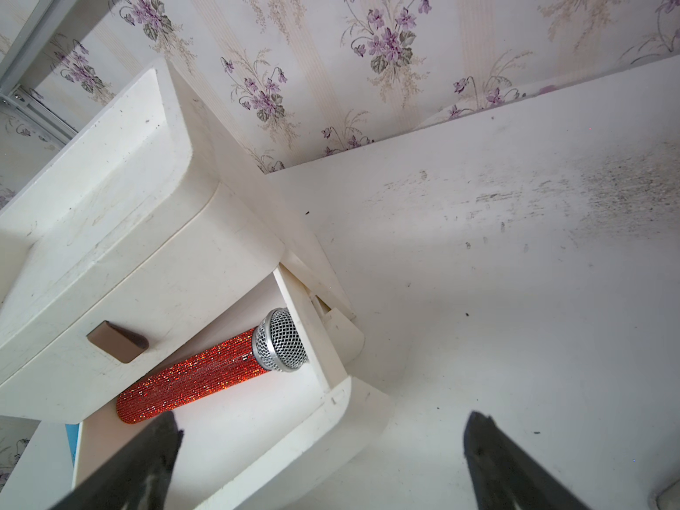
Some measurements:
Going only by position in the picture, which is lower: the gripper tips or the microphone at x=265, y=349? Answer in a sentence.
In the picture, the gripper tips appear lower than the microphone at x=265, y=349.

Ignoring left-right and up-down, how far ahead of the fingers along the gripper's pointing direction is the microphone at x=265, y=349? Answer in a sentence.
Projected onto the approach axis, the distance from the fingertips to the microphone at x=265, y=349 comes to 12.1 centimeters.

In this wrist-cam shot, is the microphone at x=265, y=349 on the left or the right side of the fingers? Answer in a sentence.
Relative to the end effector, the microphone at x=265, y=349 falls on the left.

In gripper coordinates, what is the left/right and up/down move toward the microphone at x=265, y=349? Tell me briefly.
The gripper should go 4.3 centimeters left and 7.9 centimeters down.

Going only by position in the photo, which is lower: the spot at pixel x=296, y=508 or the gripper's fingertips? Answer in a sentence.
In the photo, the spot at pixel x=296, y=508 appears lower than the gripper's fingertips.

